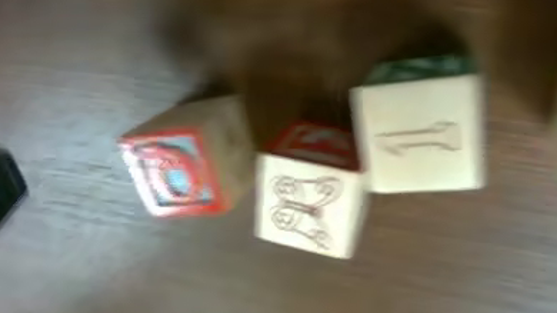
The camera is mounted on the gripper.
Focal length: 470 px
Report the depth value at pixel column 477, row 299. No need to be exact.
Approximately 16 cm.
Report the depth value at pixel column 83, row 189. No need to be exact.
Approximately 21 cm.
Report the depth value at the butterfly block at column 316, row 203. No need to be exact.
Approximately 14 cm.
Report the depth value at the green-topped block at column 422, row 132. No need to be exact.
Approximately 12 cm.
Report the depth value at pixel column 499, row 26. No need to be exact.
Approximately 13 cm.
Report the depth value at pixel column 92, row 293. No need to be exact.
Approximately 24 cm.
